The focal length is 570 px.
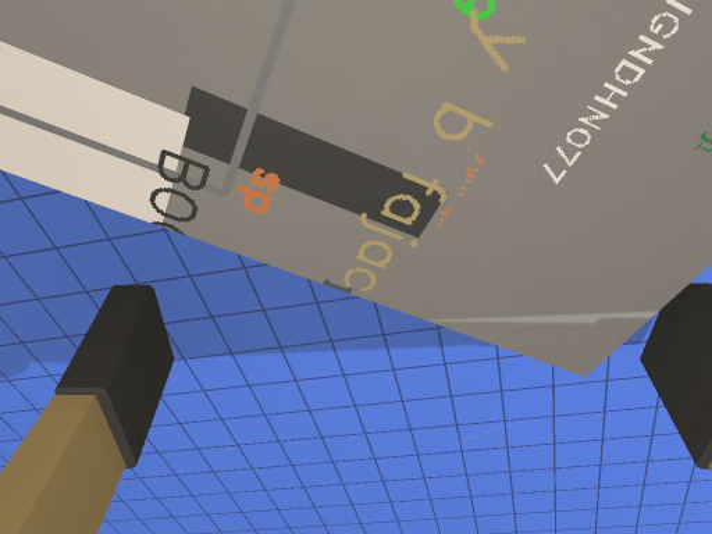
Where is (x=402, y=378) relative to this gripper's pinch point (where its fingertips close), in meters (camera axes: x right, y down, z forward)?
(0.001, 0.017, 0.024)

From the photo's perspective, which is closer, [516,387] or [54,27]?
[54,27]

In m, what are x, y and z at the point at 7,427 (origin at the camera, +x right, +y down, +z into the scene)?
(-0.107, 0.049, 0.174)

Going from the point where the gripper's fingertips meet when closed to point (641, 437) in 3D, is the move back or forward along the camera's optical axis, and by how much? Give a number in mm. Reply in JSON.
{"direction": "forward", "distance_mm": 35}

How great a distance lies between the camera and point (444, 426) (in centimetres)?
16.3

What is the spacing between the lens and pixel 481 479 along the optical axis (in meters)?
0.18

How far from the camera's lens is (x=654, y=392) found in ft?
0.49

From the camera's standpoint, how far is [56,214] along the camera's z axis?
121 mm

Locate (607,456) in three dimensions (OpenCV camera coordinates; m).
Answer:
(0.075, 0.056, 0.168)

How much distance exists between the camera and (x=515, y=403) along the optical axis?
15.5cm

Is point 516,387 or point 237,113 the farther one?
point 516,387

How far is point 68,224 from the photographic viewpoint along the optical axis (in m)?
0.12

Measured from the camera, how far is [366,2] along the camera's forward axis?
0.08m

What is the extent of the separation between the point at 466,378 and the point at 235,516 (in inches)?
4.28

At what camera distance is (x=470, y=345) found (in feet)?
0.46

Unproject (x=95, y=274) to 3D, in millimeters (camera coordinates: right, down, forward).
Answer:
(-61, 2, 132)

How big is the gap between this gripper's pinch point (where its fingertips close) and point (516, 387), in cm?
4.4

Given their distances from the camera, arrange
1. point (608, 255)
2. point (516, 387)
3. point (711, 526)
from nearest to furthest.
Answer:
point (608, 255) < point (516, 387) < point (711, 526)

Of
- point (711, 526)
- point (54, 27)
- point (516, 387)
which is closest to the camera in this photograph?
point (54, 27)

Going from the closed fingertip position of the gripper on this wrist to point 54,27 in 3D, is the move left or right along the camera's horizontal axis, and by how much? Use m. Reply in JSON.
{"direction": "left", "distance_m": 0.054}

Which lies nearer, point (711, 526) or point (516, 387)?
point (516, 387)

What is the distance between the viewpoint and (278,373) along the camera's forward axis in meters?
0.15

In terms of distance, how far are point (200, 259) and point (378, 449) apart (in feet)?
0.28

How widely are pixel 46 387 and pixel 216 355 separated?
0.176ft

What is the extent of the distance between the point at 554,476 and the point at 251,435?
0.10 m

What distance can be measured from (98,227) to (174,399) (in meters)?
0.06

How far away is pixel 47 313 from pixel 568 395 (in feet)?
0.45
